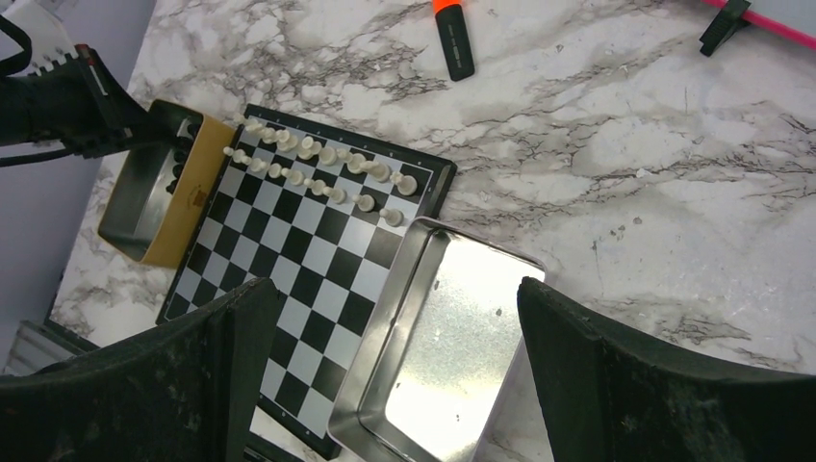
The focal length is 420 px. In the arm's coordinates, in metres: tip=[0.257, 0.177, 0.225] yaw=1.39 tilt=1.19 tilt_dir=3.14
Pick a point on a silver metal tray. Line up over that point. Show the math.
Silver metal tray: pixel (434, 360)
Spot straight below the gripper: (515, 322)
Error right in the image ≈ -0.070 m
Error up in the image ≈ -0.029 m
Image right, in the arm's axes = (cos(yaw), sin(yaw)) = (cos(1.39), sin(1.39)) = (0.180, 0.984)
Image up, in the arm's axes = (-sin(yaw), cos(yaw)) = (-0.984, 0.180)
Move = error right × image right + error up × image up = -0.070 × (0.180, 0.984) + (-0.029) × (-0.984, 0.180) = (0.016, -0.074) m
New position = tip + move = (0.257, 0.177) + (0.016, -0.074) = (0.273, 0.103) m
Length of the move = √(0.016² + (-0.074)²) = 0.076 m
Already lined up (within 0.02 m)? 0.076 ≥ 0.02, so no
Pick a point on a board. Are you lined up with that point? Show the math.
Board: pixel (276, 233)
Spot straight below the gripper: (515, 322)
Error right in the image ≈ -0.234 m
Error up in the image ≈ 0.099 m
Image right, in the arm's axes = (cos(yaw), sin(yaw)) = (cos(1.39), sin(1.39)) = (0.180, 0.984)
Image up, in the arm's axes = (-sin(yaw), cos(yaw)) = (-0.984, 0.180)
Move = error right × image right + error up × image up = -0.234 × (0.180, 0.984) + 0.099 × (-0.984, 0.180) = (-0.140, -0.212) m
New position = tip + move = (0.257, 0.177) + (-0.140, -0.212) = (0.117, -0.035) m
Length of the move = √((-0.140)² + (-0.212)²) = 0.254 m
Lined up (within 0.02 m)? 0.254 ≥ 0.02, so no
